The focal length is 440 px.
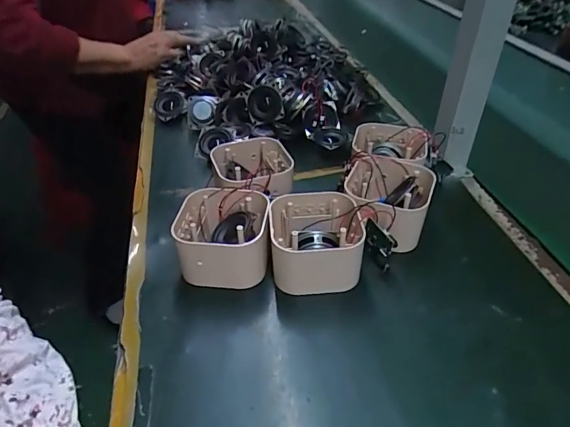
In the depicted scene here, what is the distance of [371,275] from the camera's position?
0.448 meters

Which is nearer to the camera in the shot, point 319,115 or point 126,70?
point 319,115

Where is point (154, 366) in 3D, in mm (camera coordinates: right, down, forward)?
(-109, 128, 369)

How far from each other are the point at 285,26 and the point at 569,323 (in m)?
0.691

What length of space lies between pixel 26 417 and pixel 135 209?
292mm

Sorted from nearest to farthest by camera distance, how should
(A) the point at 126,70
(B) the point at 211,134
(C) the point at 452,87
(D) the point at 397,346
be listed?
1. (D) the point at 397,346
2. (C) the point at 452,87
3. (B) the point at 211,134
4. (A) the point at 126,70

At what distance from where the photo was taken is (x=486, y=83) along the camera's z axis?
1.757ft

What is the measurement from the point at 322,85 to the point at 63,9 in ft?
1.565

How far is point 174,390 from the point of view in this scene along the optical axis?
35.2cm

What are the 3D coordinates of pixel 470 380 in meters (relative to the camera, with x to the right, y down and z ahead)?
(0.148, 0.133, 0.350)

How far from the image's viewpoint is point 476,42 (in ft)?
1.630

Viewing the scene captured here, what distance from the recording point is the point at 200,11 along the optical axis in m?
1.332

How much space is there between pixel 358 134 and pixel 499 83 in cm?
26.6

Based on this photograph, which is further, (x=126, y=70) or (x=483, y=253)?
(x=126, y=70)

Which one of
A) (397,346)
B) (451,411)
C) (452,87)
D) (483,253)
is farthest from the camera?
(452,87)

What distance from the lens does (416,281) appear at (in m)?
0.430

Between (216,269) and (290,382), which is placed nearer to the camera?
(290,382)

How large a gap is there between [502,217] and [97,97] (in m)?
0.842

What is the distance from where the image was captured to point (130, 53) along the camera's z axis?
2.813 feet

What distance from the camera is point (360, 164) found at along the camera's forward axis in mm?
495

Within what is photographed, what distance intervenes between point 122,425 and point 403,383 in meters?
0.219

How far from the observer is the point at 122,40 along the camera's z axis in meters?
0.860

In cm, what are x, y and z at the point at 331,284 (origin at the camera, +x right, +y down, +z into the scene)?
(4.5, 6.9, 42.7)
